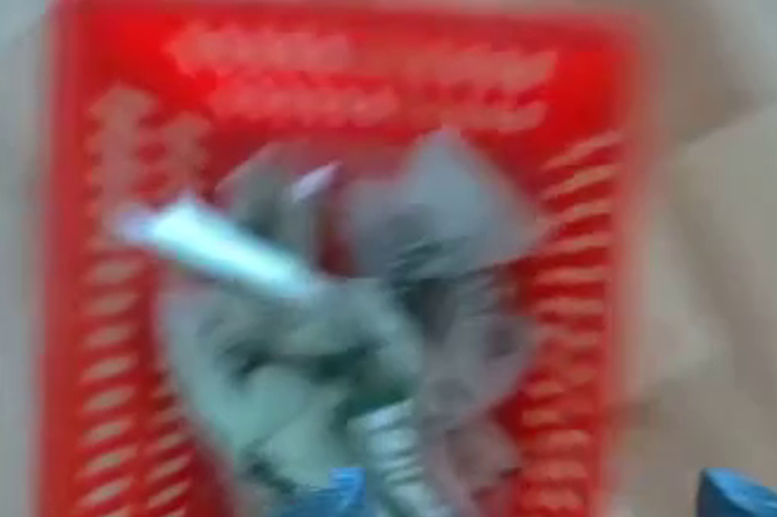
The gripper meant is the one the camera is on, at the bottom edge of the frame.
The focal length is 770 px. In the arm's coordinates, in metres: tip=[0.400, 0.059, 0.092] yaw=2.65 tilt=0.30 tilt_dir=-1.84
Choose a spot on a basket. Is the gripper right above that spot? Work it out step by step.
Basket: at (334, 343)
Where the gripper would land: (537, 424)
Error right in the picture ≈ -0.047 m
Error up in the picture ≈ 0.019 m
Picture right, in the arm's axes = (cos(yaw), sin(yaw)) = (cos(2.65), sin(2.65)) = (-0.882, 0.472)
Picture up, in the arm's axes = (-sin(yaw), cos(yaw)) = (-0.472, -0.882)
Move = error right · picture right + error up · picture up = -0.047 · (-0.882, 0.472) + 0.019 · (-0.472, -0.882) = (0.032, -0.039) m
New position = tip + move = (0.400, 0.059) + (0.032, -0.039) = (0.432, 0.020) m
Length of the move = √(0.032² + (-0.039)²) = 0.050 m
Lined up (within 0.02 m)? 0.050 ≥ 0.02, so no
